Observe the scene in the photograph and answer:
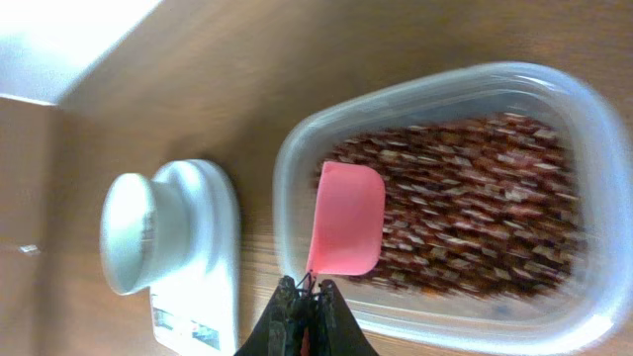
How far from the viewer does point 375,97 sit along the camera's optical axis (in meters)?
0.162

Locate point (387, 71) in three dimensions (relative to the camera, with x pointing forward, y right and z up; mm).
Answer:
(244, 56, 81)

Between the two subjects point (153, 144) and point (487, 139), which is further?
point (153, 144)

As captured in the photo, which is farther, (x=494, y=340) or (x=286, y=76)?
(x=286, y=76)

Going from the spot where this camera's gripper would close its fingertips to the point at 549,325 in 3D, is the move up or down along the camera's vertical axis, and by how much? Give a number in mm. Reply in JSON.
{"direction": "down", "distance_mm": 20}

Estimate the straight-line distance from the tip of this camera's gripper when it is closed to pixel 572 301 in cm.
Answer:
9.9

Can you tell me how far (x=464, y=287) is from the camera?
159 millimetres

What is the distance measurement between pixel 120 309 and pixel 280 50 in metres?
0.486

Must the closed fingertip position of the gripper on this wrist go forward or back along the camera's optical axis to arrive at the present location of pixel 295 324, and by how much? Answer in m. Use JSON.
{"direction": "back", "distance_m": 0.029}

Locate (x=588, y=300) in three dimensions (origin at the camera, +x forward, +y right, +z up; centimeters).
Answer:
(10.8, 9.3, -4.2)

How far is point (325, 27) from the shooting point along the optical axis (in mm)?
287

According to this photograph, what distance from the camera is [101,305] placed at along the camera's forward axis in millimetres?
571

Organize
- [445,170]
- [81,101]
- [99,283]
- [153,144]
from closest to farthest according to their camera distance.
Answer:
[445,170] < [153,144] < [99,283] < [81,101]

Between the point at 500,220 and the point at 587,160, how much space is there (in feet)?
0.164

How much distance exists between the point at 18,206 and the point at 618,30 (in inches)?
47.44

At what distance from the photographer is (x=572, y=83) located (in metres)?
0.112

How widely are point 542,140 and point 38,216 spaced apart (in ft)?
3.824

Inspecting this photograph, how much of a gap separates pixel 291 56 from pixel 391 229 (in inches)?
8.14

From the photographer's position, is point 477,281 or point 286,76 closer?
point 477,281

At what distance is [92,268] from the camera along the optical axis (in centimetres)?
61.5

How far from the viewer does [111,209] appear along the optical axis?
13.99 inches

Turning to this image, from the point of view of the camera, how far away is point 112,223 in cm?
35.9

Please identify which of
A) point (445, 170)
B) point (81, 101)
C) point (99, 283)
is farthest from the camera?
point (81, 101)

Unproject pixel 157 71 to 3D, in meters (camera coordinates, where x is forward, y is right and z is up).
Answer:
(0.500, -0.244, 0.166)

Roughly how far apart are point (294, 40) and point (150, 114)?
1.009 feet

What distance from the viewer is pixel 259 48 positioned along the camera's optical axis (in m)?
0.345

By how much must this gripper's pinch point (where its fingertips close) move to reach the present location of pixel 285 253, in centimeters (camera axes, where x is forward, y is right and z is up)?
(9.9, -1.7, -1.1)
